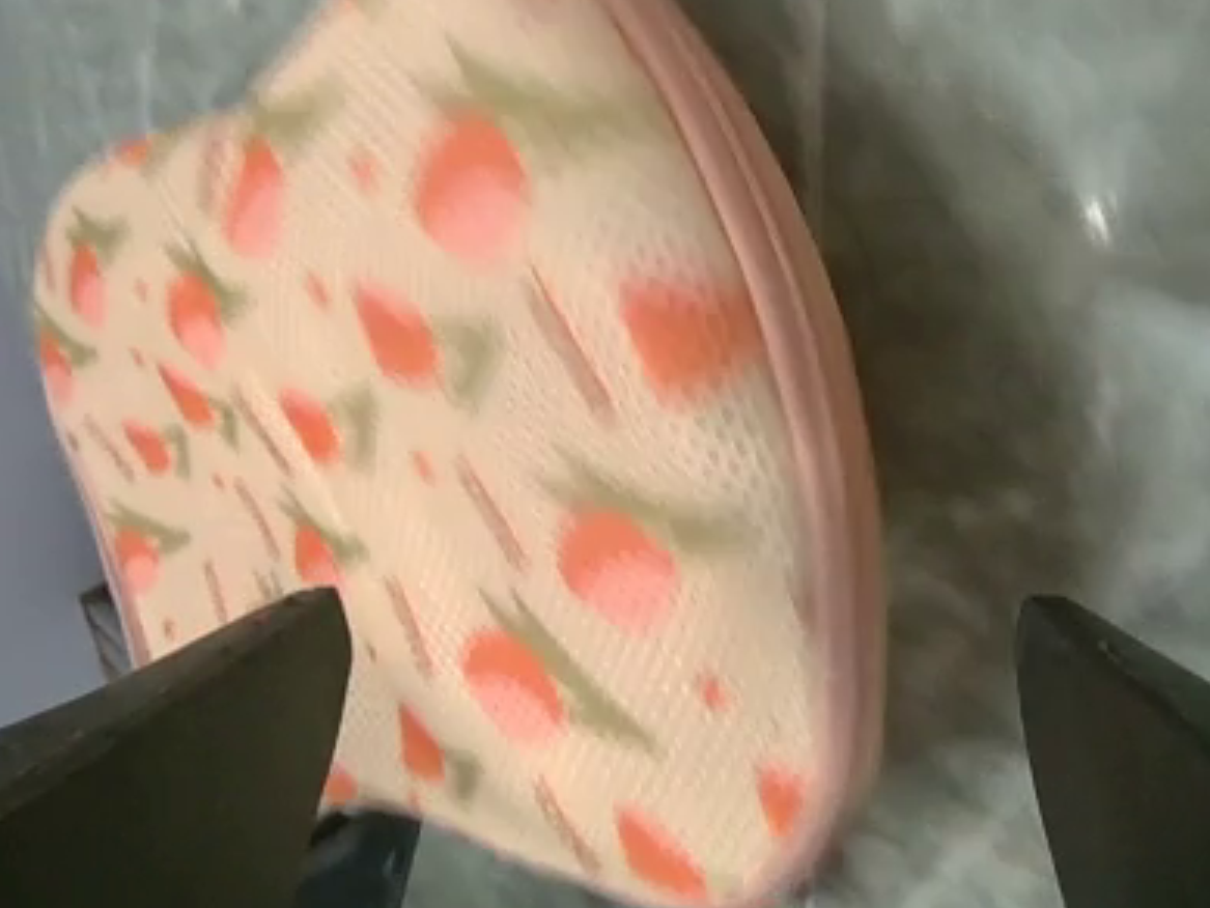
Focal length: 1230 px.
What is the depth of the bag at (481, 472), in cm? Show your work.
Real size ≈ 16.7 cm
Edges: (324, 6), (625, 896)
Size in pixels = √((625 - 324)² + (896 - 6)²) = 940 px
Distance = focal length × real size / size in pixels = 1230 × 16.7 / 940 = 21.9 cm
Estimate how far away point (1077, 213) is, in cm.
16.3
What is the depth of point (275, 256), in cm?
24.1
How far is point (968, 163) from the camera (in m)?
0.17
